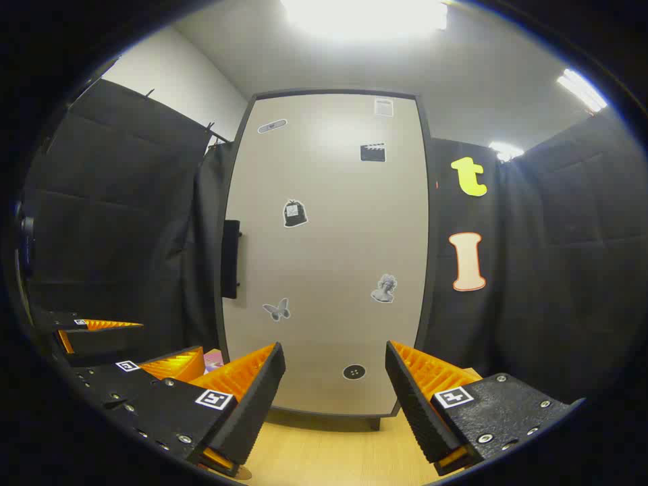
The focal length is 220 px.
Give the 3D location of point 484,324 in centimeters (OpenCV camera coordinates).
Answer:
(67.6, 38.9, 66.5)

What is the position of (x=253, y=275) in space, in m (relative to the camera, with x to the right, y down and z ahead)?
(-0.126, 0.065, 0.366)

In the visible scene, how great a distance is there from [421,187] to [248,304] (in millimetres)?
388

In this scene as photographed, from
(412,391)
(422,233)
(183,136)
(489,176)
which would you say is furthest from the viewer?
(183,136)

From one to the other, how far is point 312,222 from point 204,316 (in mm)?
1035

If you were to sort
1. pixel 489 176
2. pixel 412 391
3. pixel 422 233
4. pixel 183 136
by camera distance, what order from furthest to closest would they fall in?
1. pixel 183 136
2. pixel 489 176
3. pixel 422 233
4. pixel 412 391

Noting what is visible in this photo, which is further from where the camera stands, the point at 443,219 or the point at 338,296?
the point at 443,219

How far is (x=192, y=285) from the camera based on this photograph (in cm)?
100.6

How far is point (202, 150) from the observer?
3.835 ft

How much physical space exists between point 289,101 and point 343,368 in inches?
25.09

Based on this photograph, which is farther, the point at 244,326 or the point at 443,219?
the point at 443,219

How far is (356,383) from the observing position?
1.102 feet

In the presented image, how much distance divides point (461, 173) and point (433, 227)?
932mm

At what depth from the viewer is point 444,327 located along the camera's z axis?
34.34 inches

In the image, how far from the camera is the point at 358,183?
1.152ft

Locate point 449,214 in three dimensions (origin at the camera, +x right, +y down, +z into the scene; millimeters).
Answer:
(665, -178, 1004)

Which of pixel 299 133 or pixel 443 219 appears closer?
pixel 299 133

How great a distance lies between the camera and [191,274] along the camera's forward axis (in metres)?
1.017

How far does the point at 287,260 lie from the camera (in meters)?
0.361

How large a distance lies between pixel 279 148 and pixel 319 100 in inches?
6.25

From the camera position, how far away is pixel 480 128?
1117 millimetres

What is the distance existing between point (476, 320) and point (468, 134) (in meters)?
1.475

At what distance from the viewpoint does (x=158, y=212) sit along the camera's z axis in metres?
0.901
